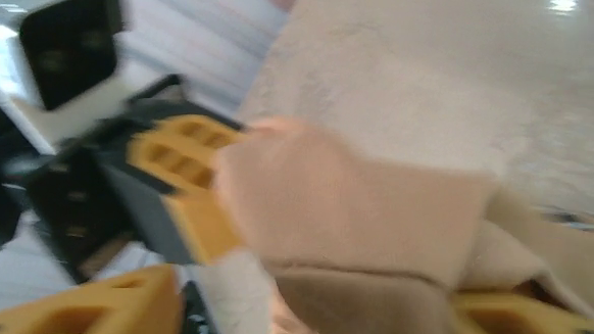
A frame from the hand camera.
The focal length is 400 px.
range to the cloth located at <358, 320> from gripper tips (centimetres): 2.5
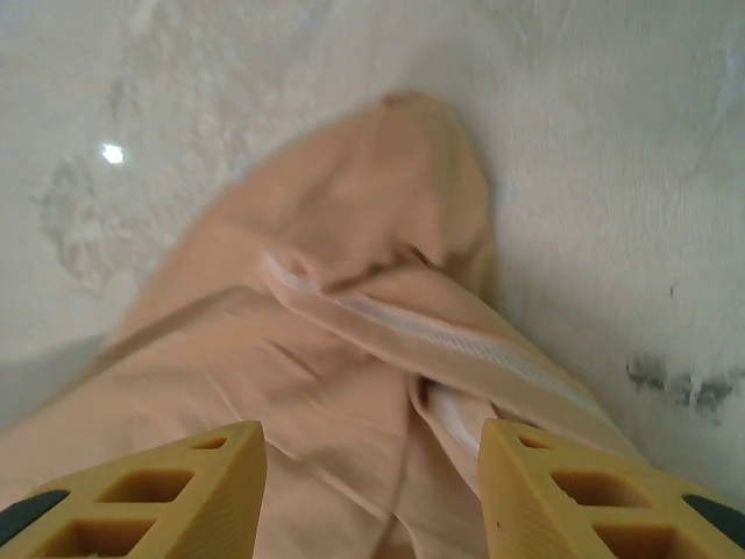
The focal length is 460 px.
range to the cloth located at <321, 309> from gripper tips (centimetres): 9.1
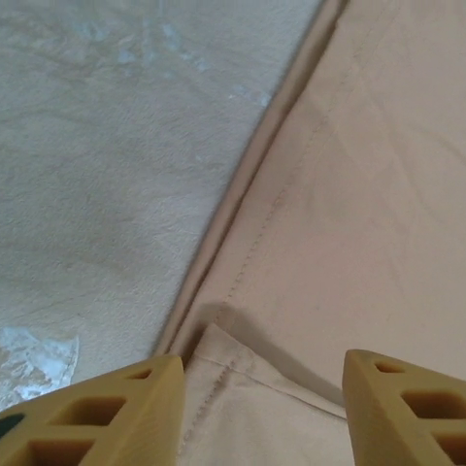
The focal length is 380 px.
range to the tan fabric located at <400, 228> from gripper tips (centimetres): 9.4
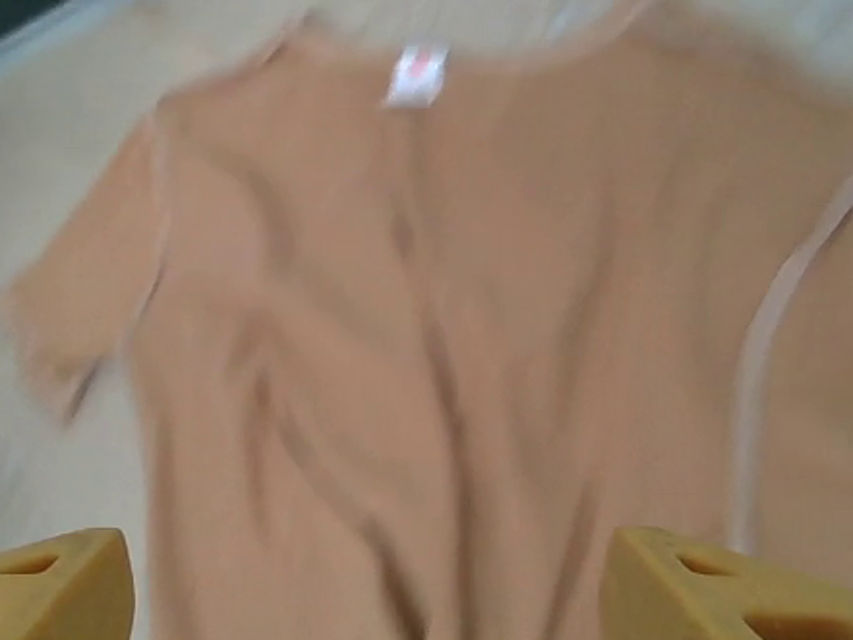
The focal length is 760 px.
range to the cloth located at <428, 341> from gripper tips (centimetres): 26.0
